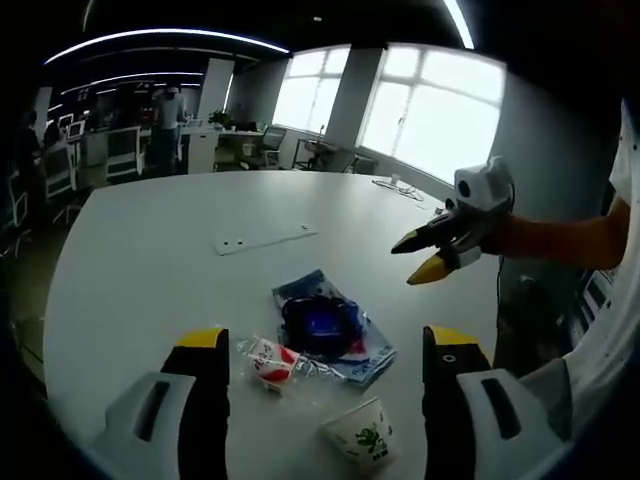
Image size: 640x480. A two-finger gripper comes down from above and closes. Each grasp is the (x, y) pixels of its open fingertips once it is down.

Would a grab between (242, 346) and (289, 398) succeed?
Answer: Yes

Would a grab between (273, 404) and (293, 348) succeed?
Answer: Yes

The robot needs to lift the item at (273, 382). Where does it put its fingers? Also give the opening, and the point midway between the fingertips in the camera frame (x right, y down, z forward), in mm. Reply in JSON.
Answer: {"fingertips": [[270, 402], [287, 345]], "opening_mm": 85, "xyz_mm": [-56, 162, 210]}

